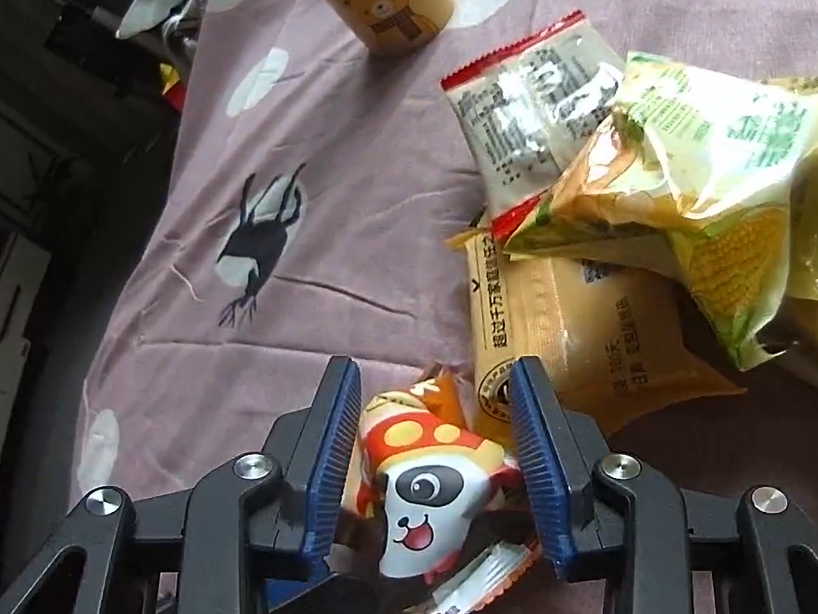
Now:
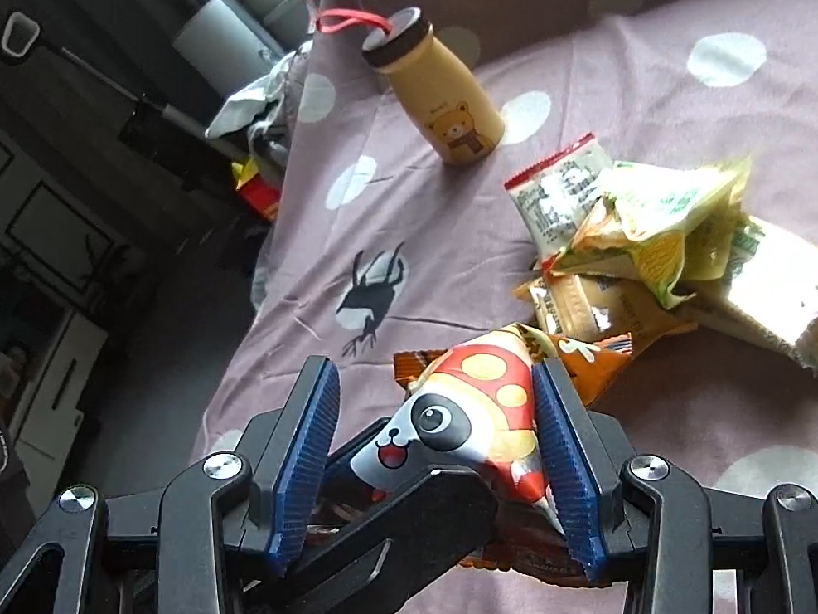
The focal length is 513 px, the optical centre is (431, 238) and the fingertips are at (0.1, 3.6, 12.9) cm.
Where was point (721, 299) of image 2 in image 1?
out of view
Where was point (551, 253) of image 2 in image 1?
[509, 203]
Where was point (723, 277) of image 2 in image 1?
out of view
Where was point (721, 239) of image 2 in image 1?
out of view
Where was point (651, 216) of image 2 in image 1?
[721, 167]
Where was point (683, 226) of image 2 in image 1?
[786, 195]
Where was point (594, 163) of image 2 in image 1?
[587, 55]
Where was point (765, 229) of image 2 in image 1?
out of view
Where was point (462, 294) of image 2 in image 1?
[375, 249]
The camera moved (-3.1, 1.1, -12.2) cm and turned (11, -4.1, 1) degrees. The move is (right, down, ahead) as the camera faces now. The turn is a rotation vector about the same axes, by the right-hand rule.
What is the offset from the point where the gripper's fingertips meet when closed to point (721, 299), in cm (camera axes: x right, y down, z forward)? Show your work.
Same point in image 1: out of view, so can't triangulate
Depth: about 20.4 cm
Right of the camera: about 13.1 cm
Down from the camera: about 2.7 cm
Offset = (right, down, depth) - fingertips = (13.1, 2.7, 20.4) - (0.1, 3.6, 12.9) = (13.0, -0.9, 7.5) cm
Between the fingers? no
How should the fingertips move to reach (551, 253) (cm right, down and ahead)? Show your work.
Same point in image 1: (509, 203)
Lens distortion: small
With the camera's turn undone = (509, 203) rotated by (-11, 4.1, -1) degrees = (548, 300)
Shift in y = 300 - 253 = 47 px
Pixels from centre = 300 - 238 = 62 px
Depth = (focal length * move down - pixels from centre * move ahead) / shift = (513 * 1.1 - 62 * (-12.2)) / 47 = (564.3 - (-756.4)) / 47 = 1320.7 / 47 = 28.1 cm
Right of the camera = (x - centre x) * depth / focal length = (551 - 431) * 28.1 / 513 = 6.6 cm
Down from the camera = (y - centre y) * depth / focal length = (253 - 238) * 28.1 / 513 = 0.8 cm
Offset = (right, down, depth) - fingertips = (6.6, 0.8, 28.1) - (0.1, 3.6, 12.9) = (6.5, -2.8, 15.2) cm
Between the fingers? no
